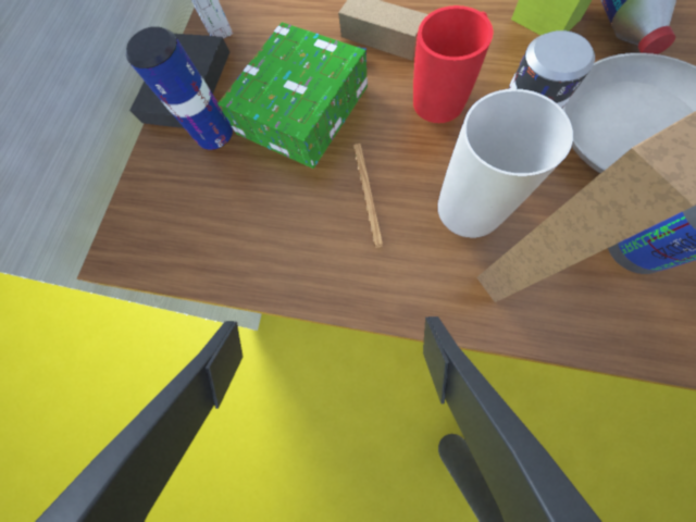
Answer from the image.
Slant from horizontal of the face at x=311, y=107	0°
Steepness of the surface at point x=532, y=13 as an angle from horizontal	90°
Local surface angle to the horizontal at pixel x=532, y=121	90°
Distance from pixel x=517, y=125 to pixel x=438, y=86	11 cm
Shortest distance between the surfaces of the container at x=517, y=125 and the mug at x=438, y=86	8 cm
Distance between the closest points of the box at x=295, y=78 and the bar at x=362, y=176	3 cm
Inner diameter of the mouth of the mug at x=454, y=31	7 cm
